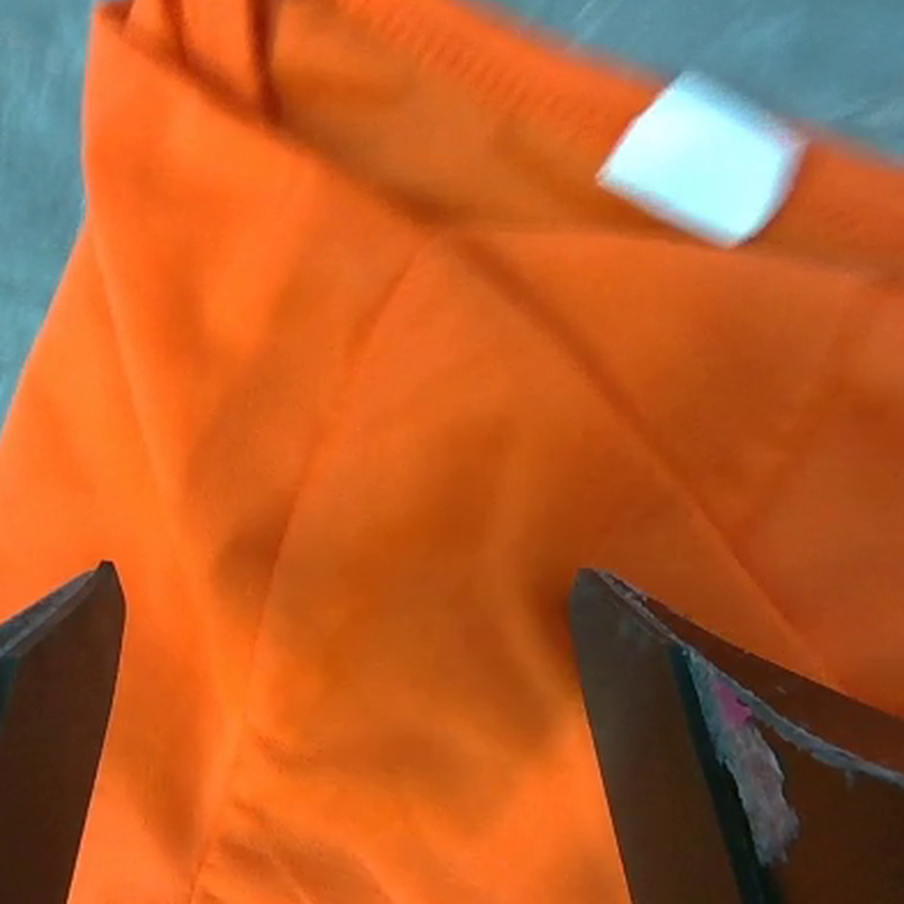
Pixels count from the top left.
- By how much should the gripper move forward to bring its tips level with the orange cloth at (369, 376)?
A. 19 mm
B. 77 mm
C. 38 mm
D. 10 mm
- C. 38 mm
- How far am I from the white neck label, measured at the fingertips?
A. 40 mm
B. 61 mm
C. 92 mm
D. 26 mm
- C. 92 mm
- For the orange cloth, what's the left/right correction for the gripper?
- Right by 4 mm
